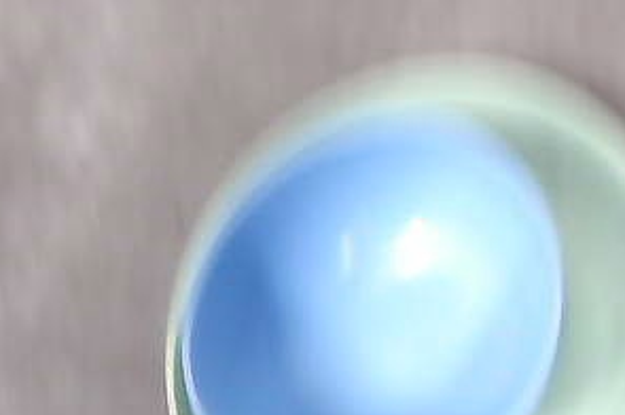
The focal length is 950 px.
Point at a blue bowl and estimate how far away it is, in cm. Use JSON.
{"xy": [376, 312], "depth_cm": 37.4}
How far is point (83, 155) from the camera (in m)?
0.452
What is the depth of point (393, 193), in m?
0.367
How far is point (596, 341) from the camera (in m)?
0.340
